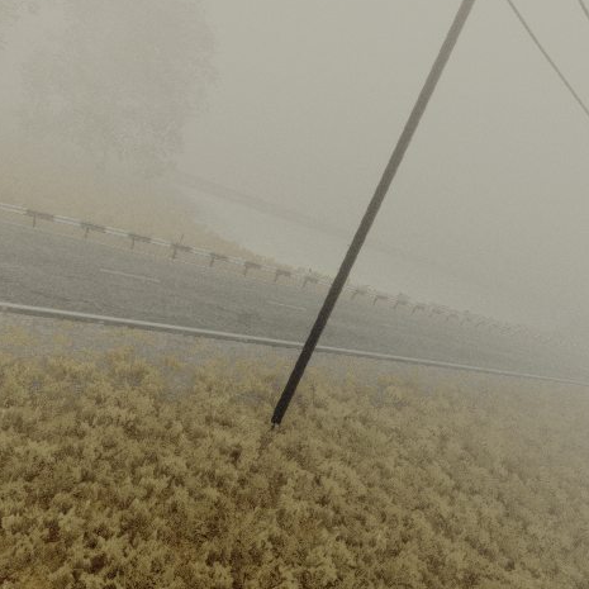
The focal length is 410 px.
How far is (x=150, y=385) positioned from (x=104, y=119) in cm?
2615

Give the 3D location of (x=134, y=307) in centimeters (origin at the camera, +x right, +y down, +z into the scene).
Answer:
(-544, 47, 1386)

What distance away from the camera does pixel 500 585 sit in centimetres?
817

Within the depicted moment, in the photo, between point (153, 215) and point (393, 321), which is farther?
point (153, 215)

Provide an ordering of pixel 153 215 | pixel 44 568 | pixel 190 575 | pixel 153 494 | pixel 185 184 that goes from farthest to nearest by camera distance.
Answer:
1. pixel 185 184
2. pixel 153 215
3. pixel 153 494
4. pixel 190 575
5. pixel 44 568

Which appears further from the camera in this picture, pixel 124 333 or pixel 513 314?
pixel 513 314

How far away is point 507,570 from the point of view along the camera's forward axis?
375 inches

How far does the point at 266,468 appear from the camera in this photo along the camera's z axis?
931cm

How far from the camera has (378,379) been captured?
645 inches

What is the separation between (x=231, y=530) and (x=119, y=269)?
1207 cm

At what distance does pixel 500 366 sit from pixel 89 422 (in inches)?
956

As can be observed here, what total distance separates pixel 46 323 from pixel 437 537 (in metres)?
11.5

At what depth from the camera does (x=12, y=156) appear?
27675 millimetres

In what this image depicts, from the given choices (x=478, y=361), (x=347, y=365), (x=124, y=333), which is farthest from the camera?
(x=478, y=361)

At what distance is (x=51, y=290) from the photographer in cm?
1271

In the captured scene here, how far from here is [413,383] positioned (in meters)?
16.8

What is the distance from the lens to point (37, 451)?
23.2 feet

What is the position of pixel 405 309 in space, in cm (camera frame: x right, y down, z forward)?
(860, 124, 3115)

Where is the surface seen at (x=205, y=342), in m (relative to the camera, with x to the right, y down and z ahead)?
(-3.04, 1.68, 13.89)

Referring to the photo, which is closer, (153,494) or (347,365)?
(153,494)
